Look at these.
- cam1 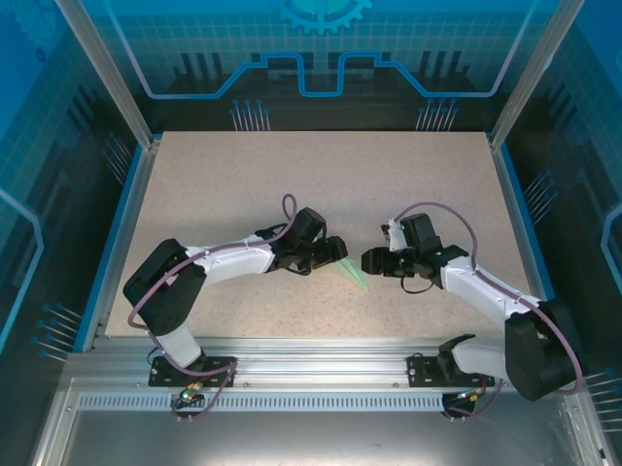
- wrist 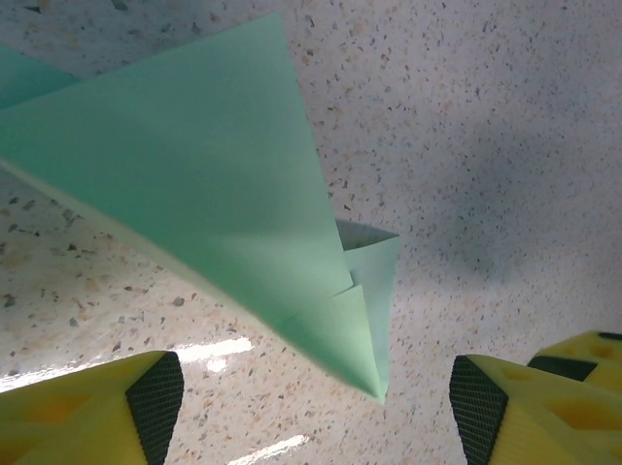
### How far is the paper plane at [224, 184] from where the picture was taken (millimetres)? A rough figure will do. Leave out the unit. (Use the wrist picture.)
121

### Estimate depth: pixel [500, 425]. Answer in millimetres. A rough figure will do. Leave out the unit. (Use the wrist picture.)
69

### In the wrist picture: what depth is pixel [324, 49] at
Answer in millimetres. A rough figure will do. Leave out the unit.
142

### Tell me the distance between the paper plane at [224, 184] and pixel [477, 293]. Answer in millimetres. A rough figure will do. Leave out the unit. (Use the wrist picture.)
190

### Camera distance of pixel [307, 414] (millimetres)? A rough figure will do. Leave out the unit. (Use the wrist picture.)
175

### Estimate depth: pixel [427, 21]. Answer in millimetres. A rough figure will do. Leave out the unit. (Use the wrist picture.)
170

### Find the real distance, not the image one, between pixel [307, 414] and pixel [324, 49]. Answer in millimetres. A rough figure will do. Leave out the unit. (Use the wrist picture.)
158

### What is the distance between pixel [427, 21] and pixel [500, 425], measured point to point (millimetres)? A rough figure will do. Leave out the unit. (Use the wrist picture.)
167

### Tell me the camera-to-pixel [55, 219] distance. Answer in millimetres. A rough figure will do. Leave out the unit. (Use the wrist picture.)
104

